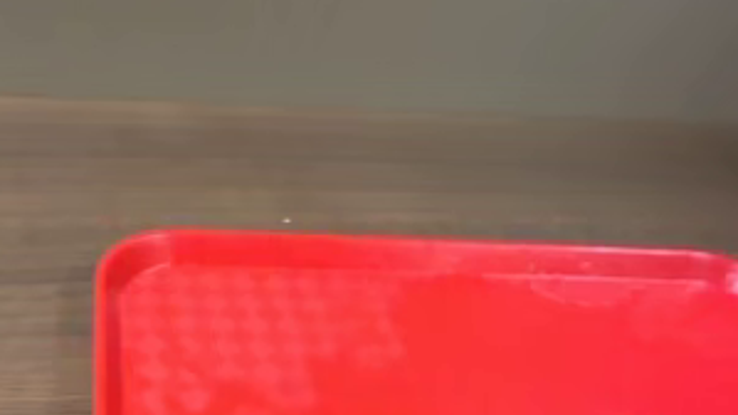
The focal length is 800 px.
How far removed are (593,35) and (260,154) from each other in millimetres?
322

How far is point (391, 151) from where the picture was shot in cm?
61.0

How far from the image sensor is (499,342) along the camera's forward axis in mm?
434

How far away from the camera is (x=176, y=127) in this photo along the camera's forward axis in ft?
1.880

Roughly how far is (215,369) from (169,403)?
0.032 m

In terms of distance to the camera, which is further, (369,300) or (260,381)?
(369,300)

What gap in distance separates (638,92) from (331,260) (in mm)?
426

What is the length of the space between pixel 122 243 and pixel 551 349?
228 millimetres

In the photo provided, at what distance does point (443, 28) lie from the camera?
66.3 cm

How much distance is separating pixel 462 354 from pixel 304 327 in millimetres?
79

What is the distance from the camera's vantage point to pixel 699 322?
0.493 meters

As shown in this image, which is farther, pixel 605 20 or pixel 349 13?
pixel 605 20

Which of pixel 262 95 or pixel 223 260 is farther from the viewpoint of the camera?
pixel 262 95

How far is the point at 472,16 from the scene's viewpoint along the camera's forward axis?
26.21 inches

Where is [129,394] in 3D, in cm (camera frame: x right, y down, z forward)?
(-10.3, 8.1, 33.6)

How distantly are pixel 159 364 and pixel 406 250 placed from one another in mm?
169

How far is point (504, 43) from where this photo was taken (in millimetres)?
691

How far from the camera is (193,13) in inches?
22.83

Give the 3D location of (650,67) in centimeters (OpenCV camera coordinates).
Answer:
(24.0, -12.3, 75.8)

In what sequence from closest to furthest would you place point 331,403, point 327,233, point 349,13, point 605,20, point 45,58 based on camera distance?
1. point 331,403
2. point 327,233
3. point 45,58
4. point 349,13
5. point 605,20

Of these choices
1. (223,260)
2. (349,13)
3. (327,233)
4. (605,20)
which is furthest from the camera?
(605,20)

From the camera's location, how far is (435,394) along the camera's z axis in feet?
1.264

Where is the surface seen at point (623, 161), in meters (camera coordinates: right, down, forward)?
(0.196, -0.037, 0.686)
